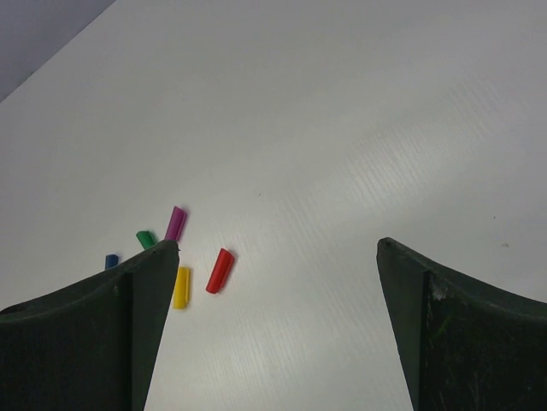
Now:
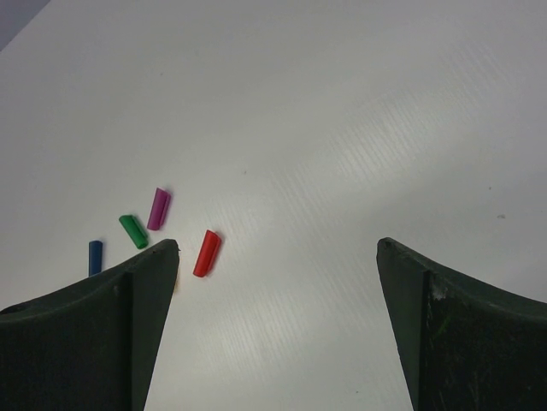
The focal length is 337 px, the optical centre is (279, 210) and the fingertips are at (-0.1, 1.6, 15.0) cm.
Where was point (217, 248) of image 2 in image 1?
[230, 266]
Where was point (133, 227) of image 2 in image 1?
[150, 242]
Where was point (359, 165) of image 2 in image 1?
[369, 191]
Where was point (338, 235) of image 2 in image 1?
[346, 257]
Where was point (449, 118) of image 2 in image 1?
[455, 150]
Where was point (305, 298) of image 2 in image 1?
[314, 317]
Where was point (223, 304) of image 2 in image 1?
[234, 321]
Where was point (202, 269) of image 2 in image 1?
[215, 286]
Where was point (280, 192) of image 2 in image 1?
[293, 214]
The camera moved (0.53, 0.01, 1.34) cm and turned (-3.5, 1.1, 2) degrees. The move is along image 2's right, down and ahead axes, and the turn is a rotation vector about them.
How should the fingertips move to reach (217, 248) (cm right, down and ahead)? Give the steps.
Match in image 1: (230, 266)
Lens distortion: small
Without the rotation = (230, 266) rotated by (3.5, -1.1, -2) degrees = (225, 247)
Disparity in x = 225 - 217 = 8 px, too small to triangulate
Depth: about 30.1 cm
Right of the camera = (x - centre x) * depth / focal length = (217 - 279) * 30.1 / 337 = -5.5 cm
Down from the camera = (y - centre y) * depth / focal length = (248 - 210) * 30.1 / 337 = 3.4 cm
Offset = (right, down, depth) - fingertips = (-5.5, 3.4, 30.1) - (-0.1, 1.6, 15.0) = (-5.4, 1.8, 15.1) cm
Between the fingers? no
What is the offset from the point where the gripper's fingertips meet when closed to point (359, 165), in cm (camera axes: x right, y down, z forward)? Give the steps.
Match in image 1: (369, 191)
Lens distortion: small
Without the rotation = (369, 191) rotated by (3.5, -1.1, -2) degrees = (362, 167)
Disparity in x = 362 - 359 = 3 px, too small to triangulate
Depth: about 26.3 cm
Right of the camera = (x - centre x) * depth / focal length = (359 - 279) * 26.3 / 337 = 6.2 cm
Down from the camera = (y - centre y) * depth / focal length = (165 - 210) * 26.3 / 337 = -3.5 cm
Offset = (right, down, depth) - fingertips = (6.2, -3.5, 26.3) - (-0.1, 1.6, 15.0) = (6.3, -5.1, 11.3) cm
Between the fingers? no
